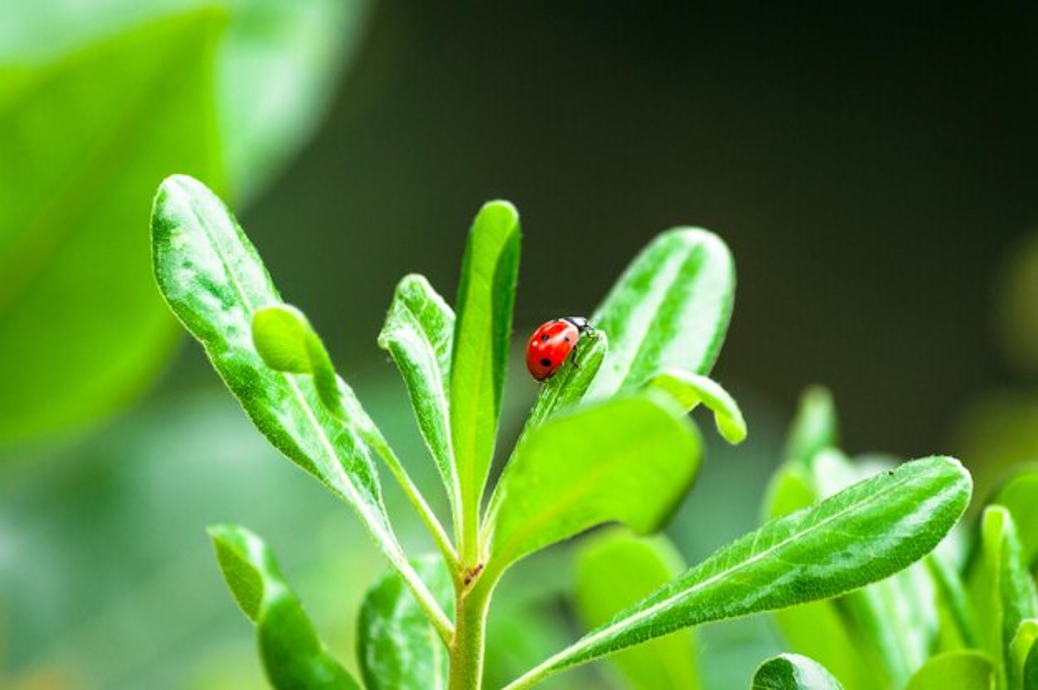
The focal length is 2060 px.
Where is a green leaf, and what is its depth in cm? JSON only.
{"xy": [264, 392], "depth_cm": 17.7}
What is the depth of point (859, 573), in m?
0.167
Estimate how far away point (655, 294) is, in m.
0.200
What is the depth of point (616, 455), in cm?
15.1
